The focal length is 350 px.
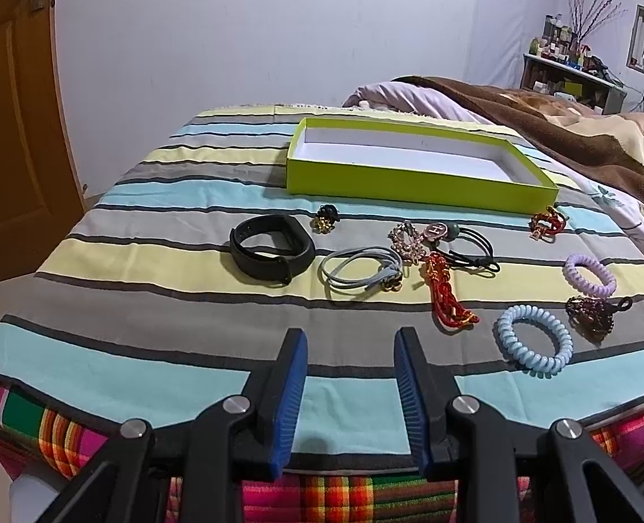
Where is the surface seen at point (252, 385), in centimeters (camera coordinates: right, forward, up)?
(-1.9, 9.0, -3.4)

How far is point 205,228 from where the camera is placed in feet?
0.897

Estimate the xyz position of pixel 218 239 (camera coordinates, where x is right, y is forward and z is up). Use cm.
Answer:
(-8.0, 26.2, 1.6)

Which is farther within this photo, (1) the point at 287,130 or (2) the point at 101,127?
(2) the point at 101,127

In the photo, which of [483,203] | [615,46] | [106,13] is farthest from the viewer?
[615,46]

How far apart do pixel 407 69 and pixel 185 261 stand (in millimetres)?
1743

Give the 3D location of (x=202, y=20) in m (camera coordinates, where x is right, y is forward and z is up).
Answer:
(-0.469, 1.031, 0.892)

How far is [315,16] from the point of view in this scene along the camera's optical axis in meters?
1.208

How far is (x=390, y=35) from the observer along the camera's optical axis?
140.8cm

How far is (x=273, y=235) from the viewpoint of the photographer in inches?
10.66

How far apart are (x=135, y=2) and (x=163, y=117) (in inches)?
19.26

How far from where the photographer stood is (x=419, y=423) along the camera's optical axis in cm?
7.7

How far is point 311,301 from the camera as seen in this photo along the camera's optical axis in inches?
8.49

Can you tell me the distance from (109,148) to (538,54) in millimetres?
2716

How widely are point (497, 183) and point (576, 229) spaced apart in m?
0.110

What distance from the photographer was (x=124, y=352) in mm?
173

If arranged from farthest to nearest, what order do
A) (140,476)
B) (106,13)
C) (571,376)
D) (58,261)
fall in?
(106,13)
(58,261)
(571,376)
(140,476)

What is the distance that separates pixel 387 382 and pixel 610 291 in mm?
216

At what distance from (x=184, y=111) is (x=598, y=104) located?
254.6 centimetres

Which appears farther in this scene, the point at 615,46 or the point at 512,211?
the point at 615,46

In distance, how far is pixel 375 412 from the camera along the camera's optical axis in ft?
0.508

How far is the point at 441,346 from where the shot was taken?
0.188 m

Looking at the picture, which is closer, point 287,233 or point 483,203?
point 287,233
